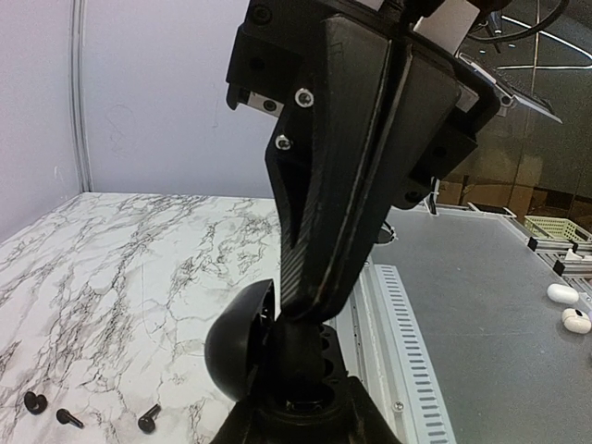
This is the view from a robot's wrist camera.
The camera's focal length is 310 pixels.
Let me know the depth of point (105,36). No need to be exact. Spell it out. sixty-five centimetres
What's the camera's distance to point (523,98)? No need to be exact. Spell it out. fifty-four centimetres
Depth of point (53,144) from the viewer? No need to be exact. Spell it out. sixty-six centimetres
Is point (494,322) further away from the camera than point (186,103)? nope
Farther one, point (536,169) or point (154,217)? point (536,169)
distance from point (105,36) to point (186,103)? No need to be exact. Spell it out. thirty-four centimetres
